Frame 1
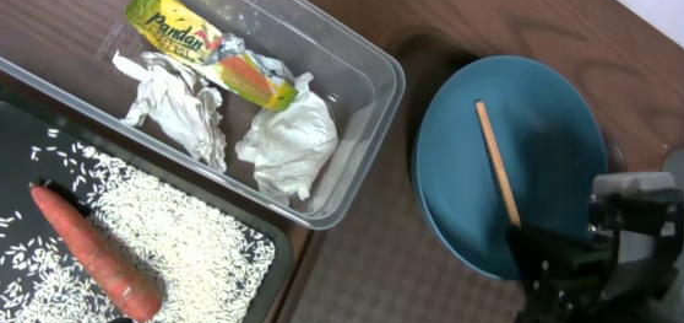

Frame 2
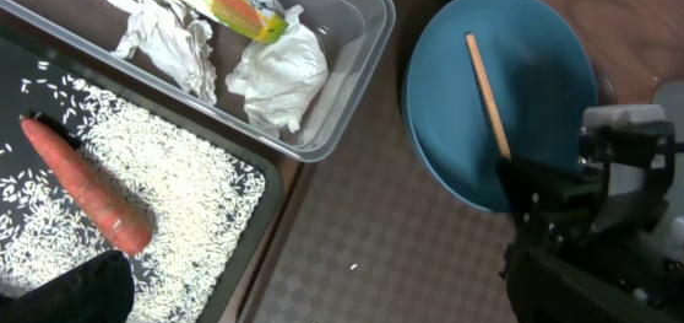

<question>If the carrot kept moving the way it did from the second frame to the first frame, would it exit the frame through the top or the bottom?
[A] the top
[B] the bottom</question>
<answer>B</answer>
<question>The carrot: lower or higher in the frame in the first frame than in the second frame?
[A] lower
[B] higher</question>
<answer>A</answer>
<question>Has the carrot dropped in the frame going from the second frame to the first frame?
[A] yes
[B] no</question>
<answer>A</answer>
